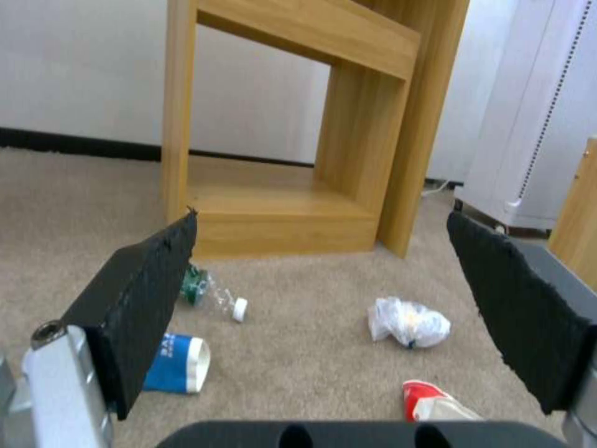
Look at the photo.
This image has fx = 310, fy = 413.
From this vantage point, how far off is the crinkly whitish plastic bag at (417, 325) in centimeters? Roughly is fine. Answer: Its depth is about 59 centimeters.
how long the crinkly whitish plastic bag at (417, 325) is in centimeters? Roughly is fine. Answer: It comes to about 16 centimeters.
